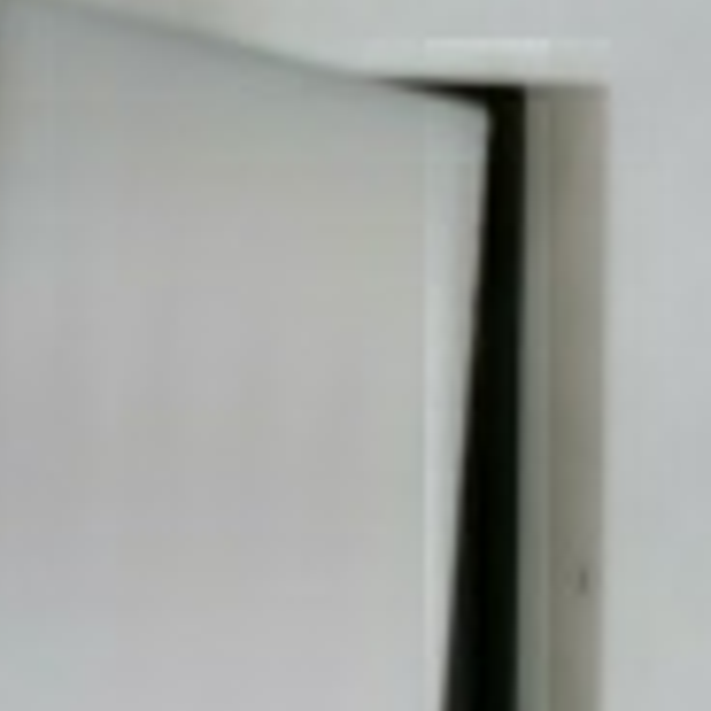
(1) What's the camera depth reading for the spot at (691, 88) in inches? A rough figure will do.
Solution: 7
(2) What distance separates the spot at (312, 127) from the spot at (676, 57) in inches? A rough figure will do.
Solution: 4
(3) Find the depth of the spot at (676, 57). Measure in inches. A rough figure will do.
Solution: 7
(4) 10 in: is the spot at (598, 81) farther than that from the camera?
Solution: Nope.
